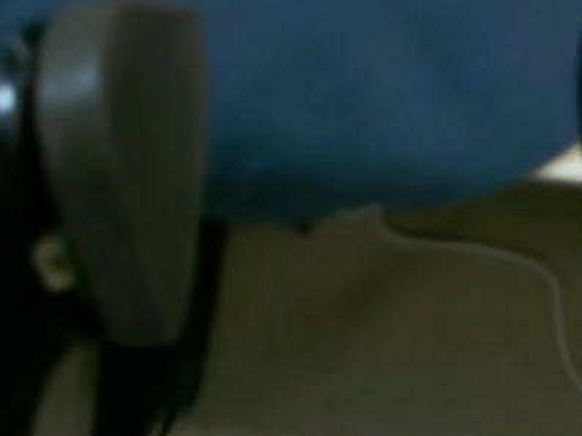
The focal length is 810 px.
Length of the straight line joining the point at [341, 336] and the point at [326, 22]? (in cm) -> 81.5 cm
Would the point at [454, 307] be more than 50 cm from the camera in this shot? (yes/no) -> yes
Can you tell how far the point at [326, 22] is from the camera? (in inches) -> 6.0 in
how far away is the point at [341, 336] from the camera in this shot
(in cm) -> 94.7 cm
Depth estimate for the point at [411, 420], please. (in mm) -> 970 mm
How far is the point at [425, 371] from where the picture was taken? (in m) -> 0.954 m
